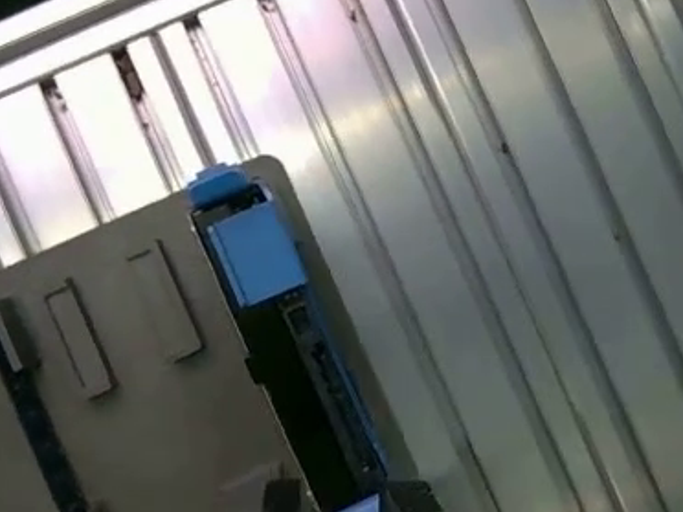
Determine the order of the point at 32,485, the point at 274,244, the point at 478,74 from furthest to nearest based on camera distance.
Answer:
the point at 478,74 > the point at 32,485 > the point at 274,244

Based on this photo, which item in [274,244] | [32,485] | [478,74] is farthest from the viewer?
[478,74]

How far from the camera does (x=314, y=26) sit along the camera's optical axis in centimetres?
37.3

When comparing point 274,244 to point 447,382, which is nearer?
point 274,244

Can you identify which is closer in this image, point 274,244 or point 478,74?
point 274,244

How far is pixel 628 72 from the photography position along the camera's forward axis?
15.30 inches

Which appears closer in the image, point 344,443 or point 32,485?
point 344,443

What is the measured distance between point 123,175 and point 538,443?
0.253 metres

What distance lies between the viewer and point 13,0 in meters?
1.161

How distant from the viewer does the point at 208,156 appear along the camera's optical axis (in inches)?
14.53

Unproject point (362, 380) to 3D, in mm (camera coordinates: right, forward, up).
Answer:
(10, 370, -62)

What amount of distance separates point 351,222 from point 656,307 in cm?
16.5

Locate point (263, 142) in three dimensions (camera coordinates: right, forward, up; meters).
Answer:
(-0.040, 0.370, 0.058)

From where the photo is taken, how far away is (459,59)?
0.382 meters

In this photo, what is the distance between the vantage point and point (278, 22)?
1.235 feet

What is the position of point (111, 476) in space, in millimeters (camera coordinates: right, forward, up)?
(-113, 354, -108)

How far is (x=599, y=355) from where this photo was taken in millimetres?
385

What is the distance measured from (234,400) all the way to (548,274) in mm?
173

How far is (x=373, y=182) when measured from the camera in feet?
1.233

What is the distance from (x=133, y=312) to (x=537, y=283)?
0.673 feet

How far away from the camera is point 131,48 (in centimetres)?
36.4

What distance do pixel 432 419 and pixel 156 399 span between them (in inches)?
5.46

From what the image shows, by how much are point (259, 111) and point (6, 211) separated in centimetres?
13.9
